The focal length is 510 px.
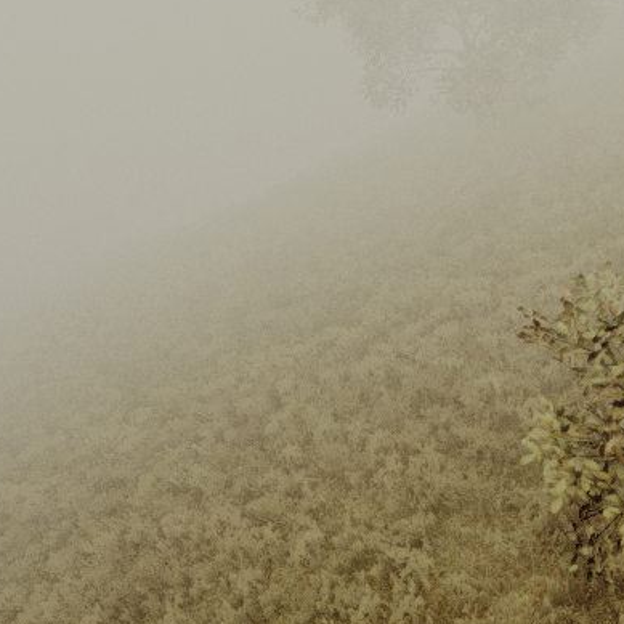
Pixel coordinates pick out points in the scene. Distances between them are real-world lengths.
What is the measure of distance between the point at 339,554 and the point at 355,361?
454cm

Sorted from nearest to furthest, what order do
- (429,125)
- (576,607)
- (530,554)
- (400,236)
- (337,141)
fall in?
(576,607) → (530,554) → (400,236) → (429,125) → (337,141)

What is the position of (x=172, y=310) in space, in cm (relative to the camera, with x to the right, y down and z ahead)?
(-520, 8, 1978)

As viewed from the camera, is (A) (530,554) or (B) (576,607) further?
(A) (530,554)

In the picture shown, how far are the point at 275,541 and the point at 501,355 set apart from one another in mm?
4744

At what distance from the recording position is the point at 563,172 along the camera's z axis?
14712 millimetres

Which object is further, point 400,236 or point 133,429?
point 400,236

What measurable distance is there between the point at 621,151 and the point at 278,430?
11.7 meters

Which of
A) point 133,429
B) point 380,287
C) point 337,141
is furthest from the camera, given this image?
point 337,141

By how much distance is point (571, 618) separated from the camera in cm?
395

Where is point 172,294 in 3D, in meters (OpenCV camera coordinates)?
(-5.93, -0.59, 22.68)

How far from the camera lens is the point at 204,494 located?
26.1 ft

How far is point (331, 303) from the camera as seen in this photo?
13782 mm

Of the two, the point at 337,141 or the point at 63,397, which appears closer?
the point at 63,397

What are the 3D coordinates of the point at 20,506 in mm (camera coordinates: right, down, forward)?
(-6145, 4139, 10648)

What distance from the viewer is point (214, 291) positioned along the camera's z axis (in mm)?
19517

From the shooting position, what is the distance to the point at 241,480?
796 centimetres

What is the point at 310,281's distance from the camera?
15573 mm

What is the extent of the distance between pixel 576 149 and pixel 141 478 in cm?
1433

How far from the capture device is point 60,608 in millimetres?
6628

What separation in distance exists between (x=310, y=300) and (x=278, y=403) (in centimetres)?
451

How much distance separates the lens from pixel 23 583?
8.09 meters

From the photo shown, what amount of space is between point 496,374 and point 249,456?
444cm
